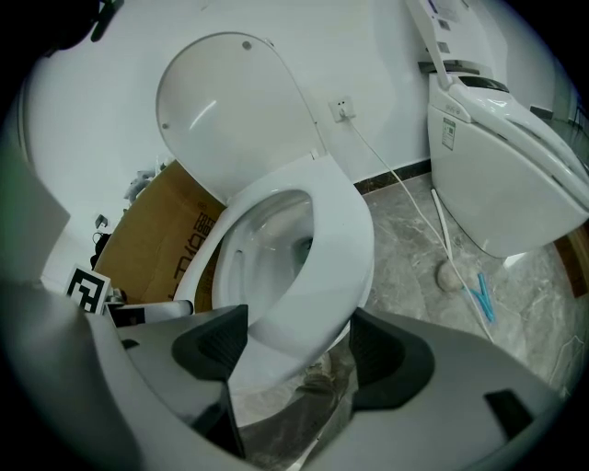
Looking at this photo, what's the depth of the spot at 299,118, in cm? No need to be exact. 24cm.
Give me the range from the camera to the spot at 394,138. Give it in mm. 456mm.
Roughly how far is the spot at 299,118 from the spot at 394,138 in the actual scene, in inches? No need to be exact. 20in.
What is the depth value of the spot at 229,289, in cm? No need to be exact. 30cm.
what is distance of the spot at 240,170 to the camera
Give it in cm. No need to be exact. 34cm.
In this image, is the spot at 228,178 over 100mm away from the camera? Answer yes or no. Yes.
